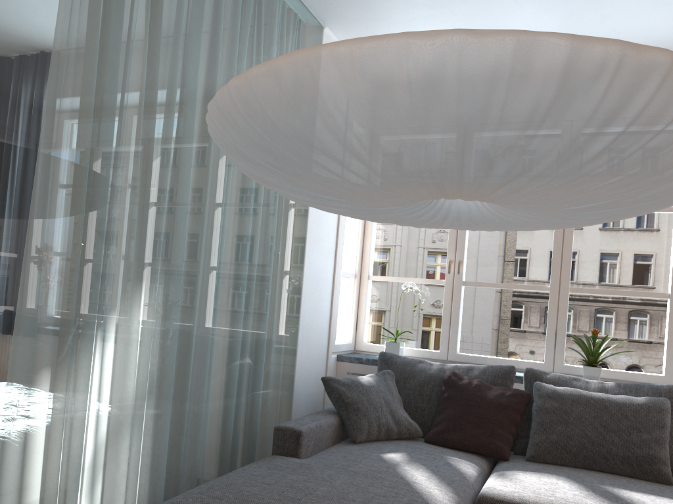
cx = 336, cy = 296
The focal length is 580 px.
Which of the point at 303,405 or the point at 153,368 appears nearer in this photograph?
the point at 153,368

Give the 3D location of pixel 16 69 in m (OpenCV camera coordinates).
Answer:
(-0.90, -0.64, 1.64)

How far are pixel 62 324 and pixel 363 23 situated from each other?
2473mm

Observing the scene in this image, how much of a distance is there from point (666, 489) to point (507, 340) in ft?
187

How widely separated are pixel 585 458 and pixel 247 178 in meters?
2.14

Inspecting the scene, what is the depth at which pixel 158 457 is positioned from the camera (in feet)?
7.63

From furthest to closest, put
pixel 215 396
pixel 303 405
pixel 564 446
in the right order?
pixel 303 405
pixel 564 446
pixel 215 396

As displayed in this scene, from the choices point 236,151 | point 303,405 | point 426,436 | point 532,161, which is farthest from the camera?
point 303,405

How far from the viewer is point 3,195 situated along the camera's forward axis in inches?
64.2

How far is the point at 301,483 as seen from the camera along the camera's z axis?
2.27 m

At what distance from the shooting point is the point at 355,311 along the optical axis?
4246 mm

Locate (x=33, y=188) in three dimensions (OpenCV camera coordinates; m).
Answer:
(-0.90, -0.32, 1.72)

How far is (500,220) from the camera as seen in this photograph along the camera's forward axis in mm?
1808

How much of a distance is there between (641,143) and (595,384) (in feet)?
7.56

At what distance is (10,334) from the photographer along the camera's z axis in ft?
5.51

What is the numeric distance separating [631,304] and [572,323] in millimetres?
5392

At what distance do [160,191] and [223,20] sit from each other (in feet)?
2.85

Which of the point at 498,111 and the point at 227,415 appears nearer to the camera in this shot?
the point at 498,111

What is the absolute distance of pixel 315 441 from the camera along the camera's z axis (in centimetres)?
285

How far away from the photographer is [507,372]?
331 cm

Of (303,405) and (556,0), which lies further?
(303,405)

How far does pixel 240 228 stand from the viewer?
2769 mm

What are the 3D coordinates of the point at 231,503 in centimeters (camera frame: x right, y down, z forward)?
(-37, 72, 202)
